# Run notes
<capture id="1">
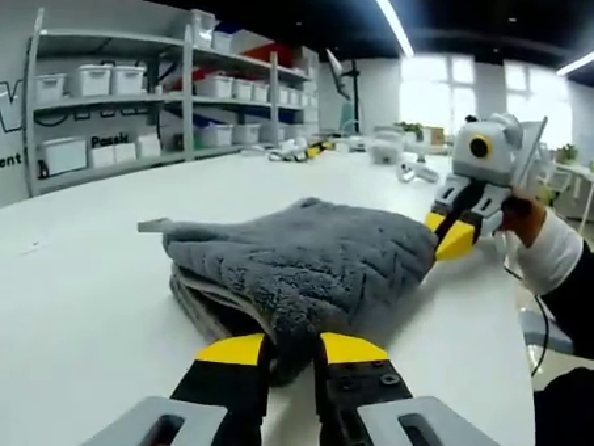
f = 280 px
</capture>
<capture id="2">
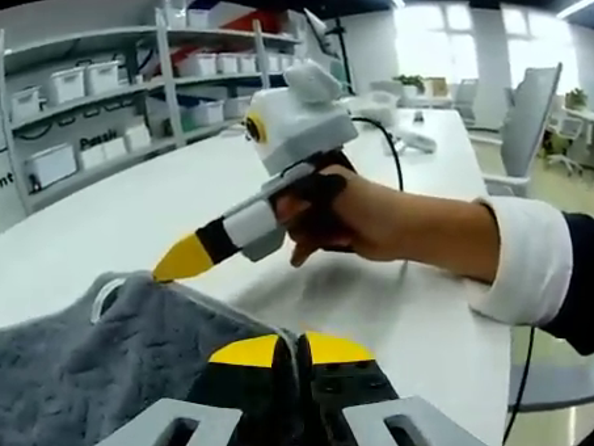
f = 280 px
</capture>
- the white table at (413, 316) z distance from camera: 0.6 feet
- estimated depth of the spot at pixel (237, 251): 0.6 feet
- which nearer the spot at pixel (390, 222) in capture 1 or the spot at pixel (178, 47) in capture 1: the spot at pixel (390, 222) in capture 1
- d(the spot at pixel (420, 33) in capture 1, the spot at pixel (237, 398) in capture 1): 18.2 feet
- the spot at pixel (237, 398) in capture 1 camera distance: 0.2 feet
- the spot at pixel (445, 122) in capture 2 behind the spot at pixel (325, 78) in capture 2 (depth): 2.5 feet
